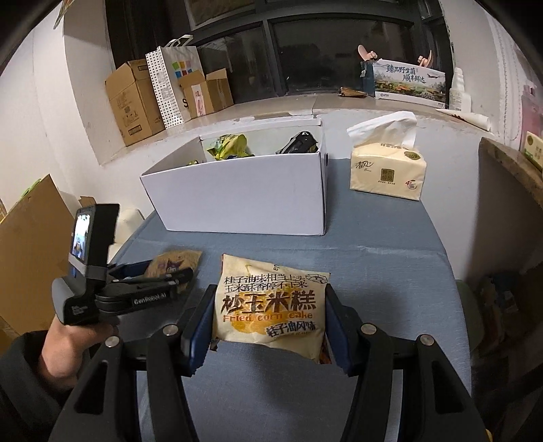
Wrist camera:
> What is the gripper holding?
It is holding a cream and yellow snack packet with Chinese writing on it.
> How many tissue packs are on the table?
Just one.
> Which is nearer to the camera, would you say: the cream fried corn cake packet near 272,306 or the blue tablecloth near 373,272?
cream fried corn cake packet
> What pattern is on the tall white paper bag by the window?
It is covered in small dark dots.
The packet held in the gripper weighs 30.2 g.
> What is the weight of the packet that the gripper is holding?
The packet weighs 30.2 g.
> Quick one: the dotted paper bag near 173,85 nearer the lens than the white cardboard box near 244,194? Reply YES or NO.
NO
